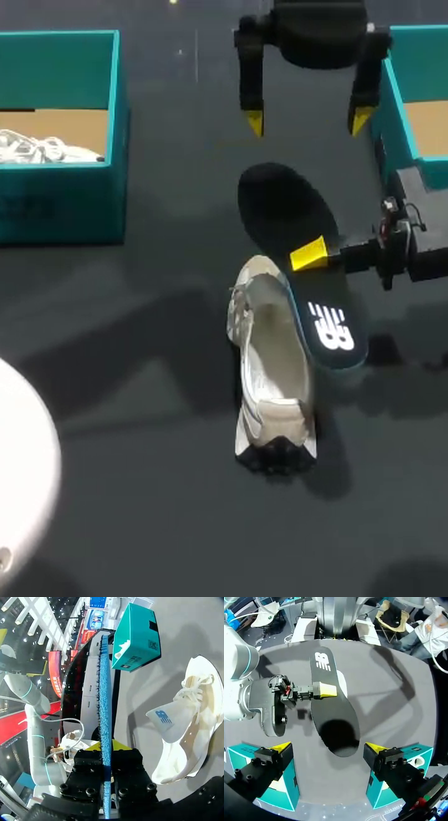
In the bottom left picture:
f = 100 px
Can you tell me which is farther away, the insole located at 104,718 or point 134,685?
Point 134,685.
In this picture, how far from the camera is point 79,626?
484.4 centimeters.
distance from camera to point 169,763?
16.6 centimeters.
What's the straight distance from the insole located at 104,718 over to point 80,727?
280.1 centimeters.
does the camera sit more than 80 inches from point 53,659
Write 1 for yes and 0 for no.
1
